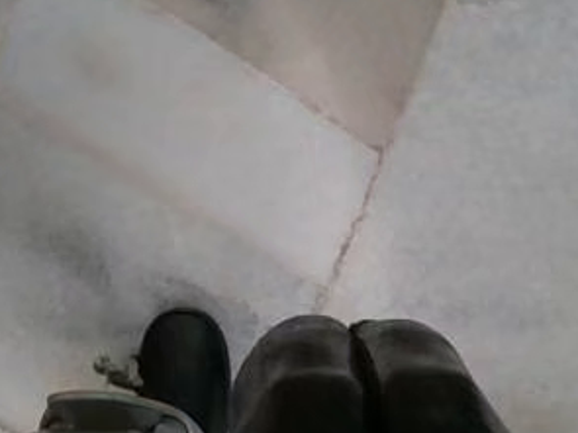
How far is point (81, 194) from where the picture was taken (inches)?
24.4 in
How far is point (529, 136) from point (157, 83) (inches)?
11.7 in
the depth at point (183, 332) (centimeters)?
59.7 cm
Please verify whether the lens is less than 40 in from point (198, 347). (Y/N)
Y
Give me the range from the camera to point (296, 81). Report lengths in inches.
24.9 in
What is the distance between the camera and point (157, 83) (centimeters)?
62.6 cm
